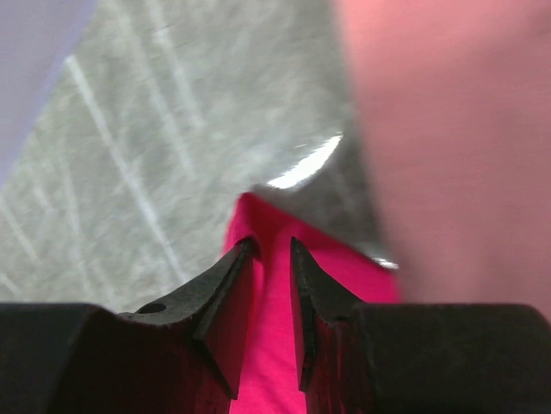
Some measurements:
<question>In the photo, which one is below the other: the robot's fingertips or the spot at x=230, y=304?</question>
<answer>The spot at x=230, y=304 appears below the robot's fingertips in the photo.</answer>
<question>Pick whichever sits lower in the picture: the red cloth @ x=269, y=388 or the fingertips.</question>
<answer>In the picture, the red cloth @ x=269, y=388 appears lower than the fingertips.</answer>
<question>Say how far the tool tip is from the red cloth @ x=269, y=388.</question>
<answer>It measures 0.099 metres.</answer>
